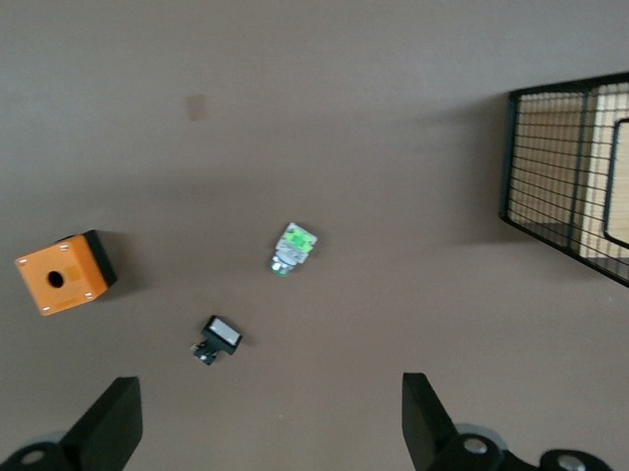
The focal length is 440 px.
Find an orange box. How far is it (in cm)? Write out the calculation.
Position in the image: (71, 272)
Opposite edges: (55, 244), (80, 304)
Span in pixels = √((80 - 55)² + (304 - 244)²) = 65 px
Physical span ≈ 7.7 cm
Distance = focal length · physical span / span in pixels = 440 · 7.7 / 65 = 52.1 cm
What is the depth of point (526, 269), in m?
0.567
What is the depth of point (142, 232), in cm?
57.1
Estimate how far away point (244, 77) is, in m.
0.527
